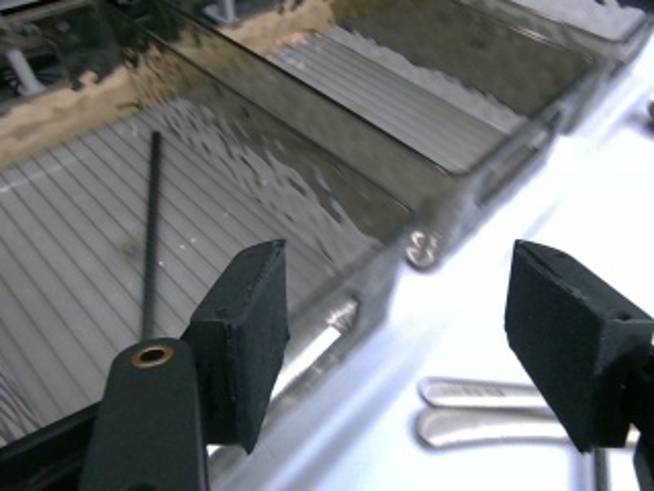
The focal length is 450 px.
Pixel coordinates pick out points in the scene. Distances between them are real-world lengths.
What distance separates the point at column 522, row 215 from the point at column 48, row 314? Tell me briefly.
Around 27.9cm.
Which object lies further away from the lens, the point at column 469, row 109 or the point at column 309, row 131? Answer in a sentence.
That would be the point at column 469, row 109.
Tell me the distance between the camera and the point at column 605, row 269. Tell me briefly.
Approximately 25.6cm.
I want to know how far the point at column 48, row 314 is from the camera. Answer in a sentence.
It's about 23.5cm away.
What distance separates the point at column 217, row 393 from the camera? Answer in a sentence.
It's roughly 7.5cm from the lens.
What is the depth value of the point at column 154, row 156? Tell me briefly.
30.6cm, roughly.
